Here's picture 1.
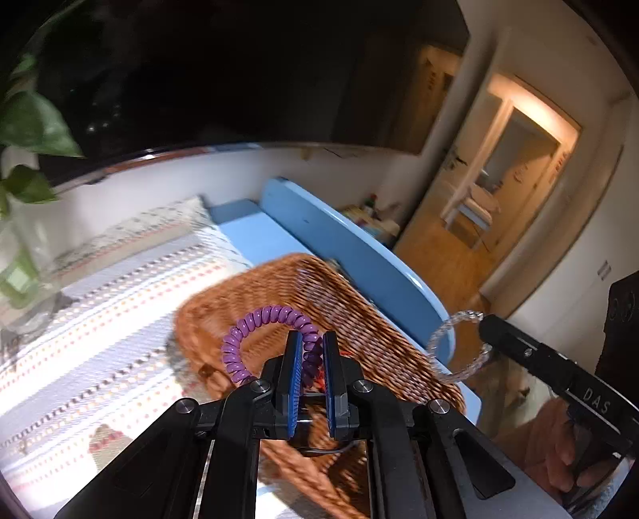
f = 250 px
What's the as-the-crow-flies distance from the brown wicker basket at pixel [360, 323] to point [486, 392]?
1.142 meters
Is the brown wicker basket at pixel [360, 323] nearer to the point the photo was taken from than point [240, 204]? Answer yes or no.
yes
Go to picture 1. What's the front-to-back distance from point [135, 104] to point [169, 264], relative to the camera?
0.172 meters
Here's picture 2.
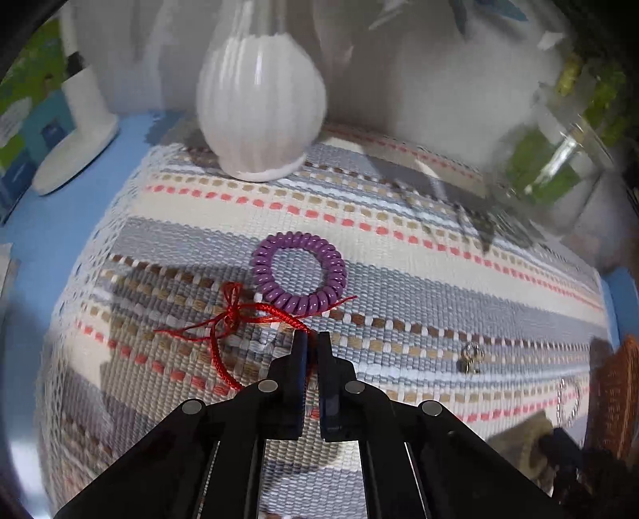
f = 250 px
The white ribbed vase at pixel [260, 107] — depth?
0.116 meters
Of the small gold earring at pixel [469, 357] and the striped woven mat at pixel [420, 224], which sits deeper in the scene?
the striped woven mat
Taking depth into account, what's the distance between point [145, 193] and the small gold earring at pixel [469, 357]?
0.277 meters
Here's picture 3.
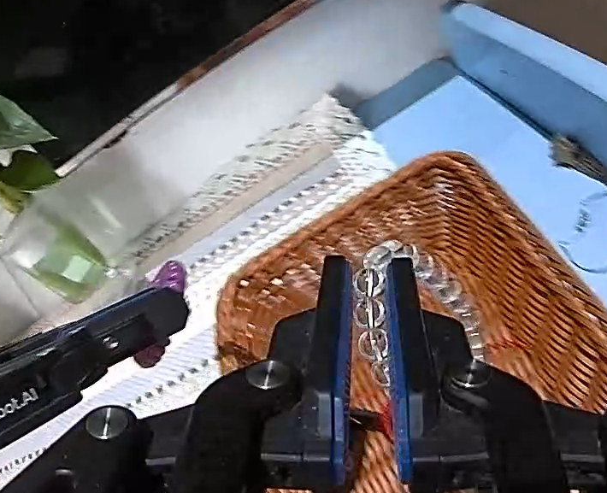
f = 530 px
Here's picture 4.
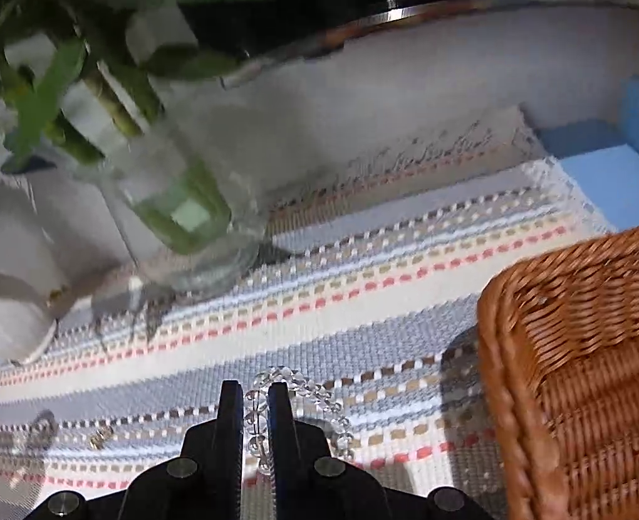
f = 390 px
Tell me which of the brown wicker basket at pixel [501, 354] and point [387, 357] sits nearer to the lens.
the brown wicker basket at pixel [501, 354]
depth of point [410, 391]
0.211 meters
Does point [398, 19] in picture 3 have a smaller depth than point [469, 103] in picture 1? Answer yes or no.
yes
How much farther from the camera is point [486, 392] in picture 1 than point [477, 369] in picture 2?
0.765 meters
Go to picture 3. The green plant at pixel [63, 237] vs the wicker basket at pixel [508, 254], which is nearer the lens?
the wicker basket
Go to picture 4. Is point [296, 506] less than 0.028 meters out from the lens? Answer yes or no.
no
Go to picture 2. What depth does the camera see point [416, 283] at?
0.155 meters
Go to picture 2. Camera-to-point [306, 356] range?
0.102 meters
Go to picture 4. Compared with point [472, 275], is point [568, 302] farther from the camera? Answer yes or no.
no
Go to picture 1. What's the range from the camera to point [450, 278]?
2.036 meters
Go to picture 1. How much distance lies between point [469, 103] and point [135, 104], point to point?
1.627 meters
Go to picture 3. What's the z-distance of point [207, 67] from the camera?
0.384 meters
